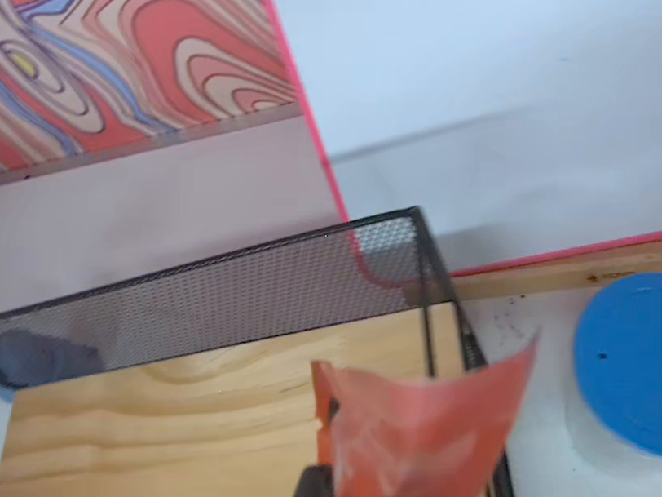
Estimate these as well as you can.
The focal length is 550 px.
1. Please report the distance between the lens and point 125,225.
a) 224.9cm
b) 33.5cm
c) 119.2cm
d) 63.1cm
d)
2. Please report the distance between the lens and point 0,67.
a) 61.3cm
b) 126.4cm
a)
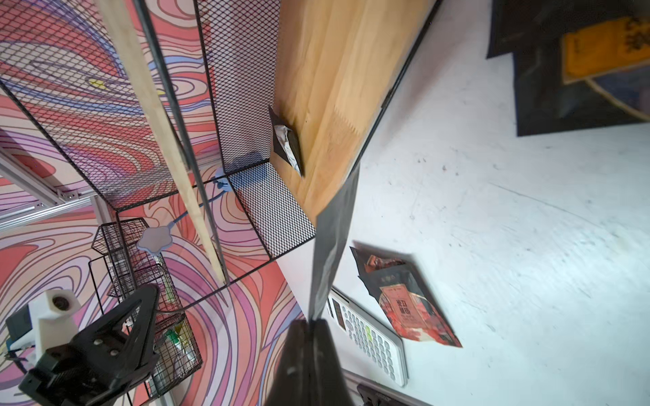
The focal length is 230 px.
3. Please report the distance between the lens and point 568,244.
a) 8.0cm
b) 12.9cm
c) 20.7cm
b)
4. Please report the distance between the lens and point 506,227.
a) 22.3cm
b) 15.1cm
c) 10.2cm
d) 33.0cm
b)
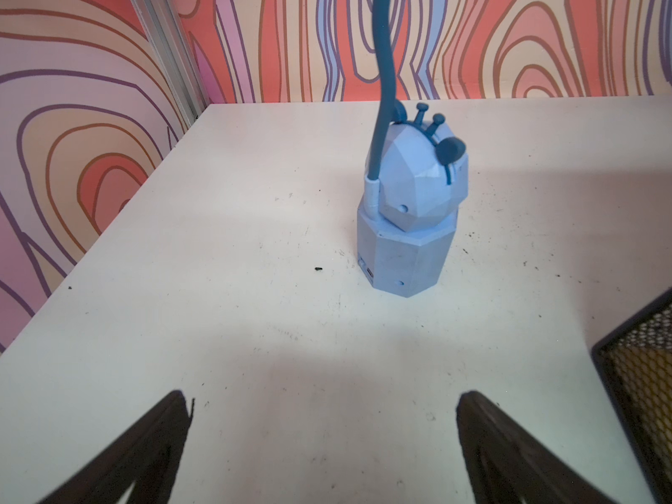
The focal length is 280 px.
5. Please report the distance between the lens and point 408,365.
a) 17.1cm
b) 10.2cm
a)
6. Please report the distance between the lens and point 336,287.
a) 14.4cm
b) 20.4cm
c) 29.0cm
d) 41.1cm
b)
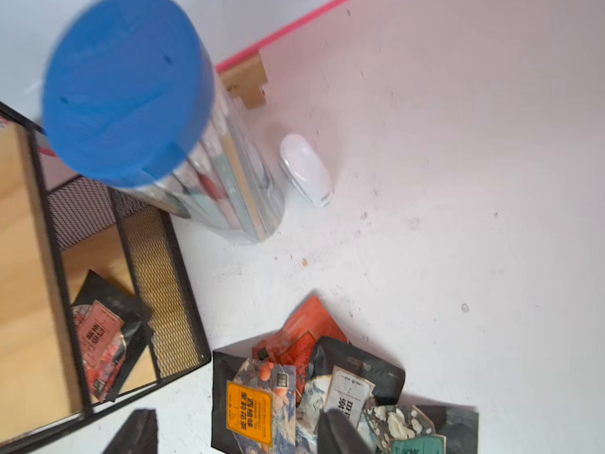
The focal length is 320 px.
7. Please report the distance between the lens and point 323,394.
a) 36.1cm
b) 24.9cm
b)
8. Please report the distance between the lens and point 104,244.
a) 29.8cm
b) 53.5cm
a)
